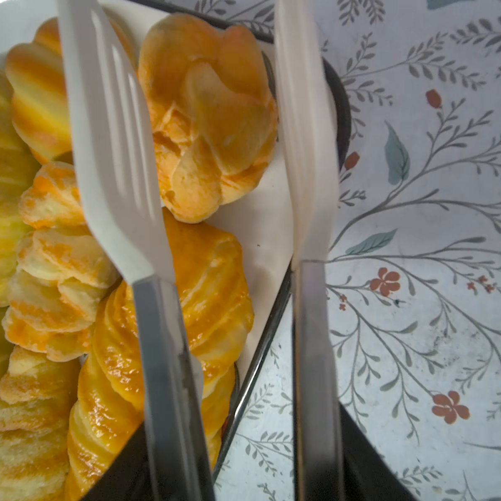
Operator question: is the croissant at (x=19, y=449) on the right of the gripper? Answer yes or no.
no
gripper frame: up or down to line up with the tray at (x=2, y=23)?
The gripper should go up.
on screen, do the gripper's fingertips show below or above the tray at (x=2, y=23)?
The gripper's fingertips appear below the tray at (x=2, y=23) in the image.
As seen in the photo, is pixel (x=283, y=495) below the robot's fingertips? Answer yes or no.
Yes.
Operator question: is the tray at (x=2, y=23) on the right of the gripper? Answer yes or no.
no
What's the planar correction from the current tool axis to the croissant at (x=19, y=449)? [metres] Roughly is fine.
You'd move 0.14 metres left and 0.09 metres down.
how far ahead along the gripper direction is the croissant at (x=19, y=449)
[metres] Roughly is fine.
0.04 metres more.
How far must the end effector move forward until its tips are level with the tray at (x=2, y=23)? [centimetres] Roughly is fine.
18 centimetres more.
